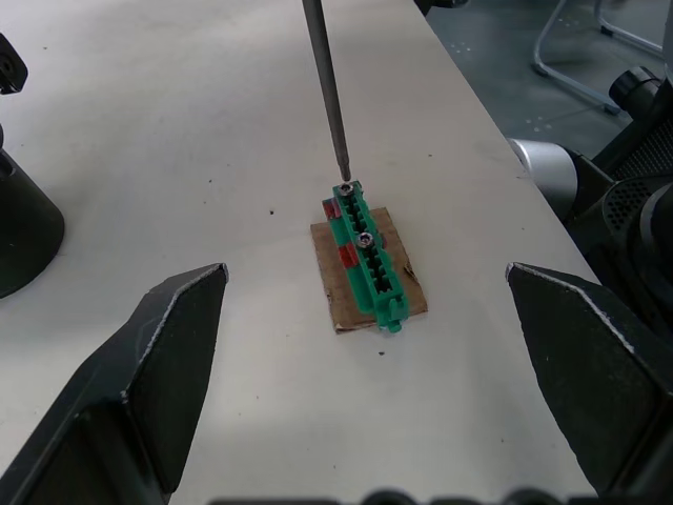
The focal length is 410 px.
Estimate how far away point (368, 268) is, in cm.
11.8
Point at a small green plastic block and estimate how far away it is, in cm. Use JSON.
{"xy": [376, 288], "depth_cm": 11.6}
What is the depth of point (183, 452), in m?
0.07
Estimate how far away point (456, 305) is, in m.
0.12
